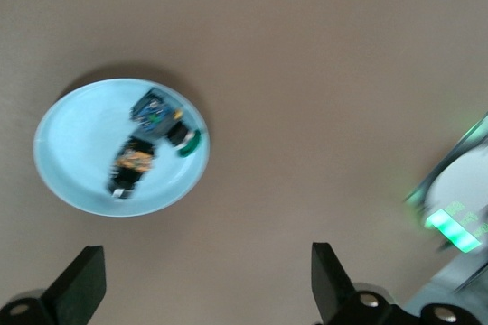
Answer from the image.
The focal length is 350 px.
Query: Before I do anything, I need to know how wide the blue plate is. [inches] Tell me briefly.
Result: Around 7.4 inches across.
